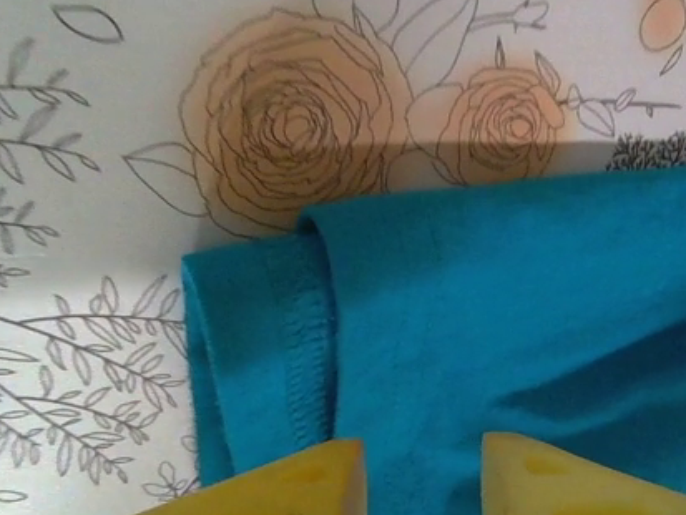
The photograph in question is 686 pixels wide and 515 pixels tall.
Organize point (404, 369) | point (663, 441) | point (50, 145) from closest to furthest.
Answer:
point (50, 145)
point (404, 369)
point (663, 441)

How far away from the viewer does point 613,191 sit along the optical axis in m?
0.127

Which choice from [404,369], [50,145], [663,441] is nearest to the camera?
[50,145]

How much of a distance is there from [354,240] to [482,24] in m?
0.047

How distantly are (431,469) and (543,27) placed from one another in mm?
97

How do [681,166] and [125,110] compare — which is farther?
[681,166]

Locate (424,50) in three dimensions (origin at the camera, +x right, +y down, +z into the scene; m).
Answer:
(0.015, -0.037, 0.115)

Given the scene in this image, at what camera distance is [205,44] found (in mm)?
104

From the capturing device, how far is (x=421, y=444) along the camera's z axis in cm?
13.9

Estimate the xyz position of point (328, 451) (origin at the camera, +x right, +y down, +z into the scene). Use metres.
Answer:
(-0.002, 0.025, 0.087)

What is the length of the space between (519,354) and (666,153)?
0.058 metres

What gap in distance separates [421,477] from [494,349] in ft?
0.116

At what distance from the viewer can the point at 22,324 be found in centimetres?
11.3

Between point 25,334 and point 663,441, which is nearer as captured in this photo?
point 25,334

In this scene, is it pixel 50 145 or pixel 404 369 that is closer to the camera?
pixel 50 145

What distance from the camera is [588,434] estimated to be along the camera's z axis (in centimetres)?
15.1

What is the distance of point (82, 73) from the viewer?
0.331 ft

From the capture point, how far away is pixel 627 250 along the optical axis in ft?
0.429

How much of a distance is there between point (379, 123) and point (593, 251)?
0.168 ft

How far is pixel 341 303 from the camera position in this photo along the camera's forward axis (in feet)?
0.359

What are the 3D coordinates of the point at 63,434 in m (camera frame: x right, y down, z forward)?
(-0.050, 0.032, 0.123)

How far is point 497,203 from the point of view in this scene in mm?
118

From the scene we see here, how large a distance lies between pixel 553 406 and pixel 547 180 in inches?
2.14
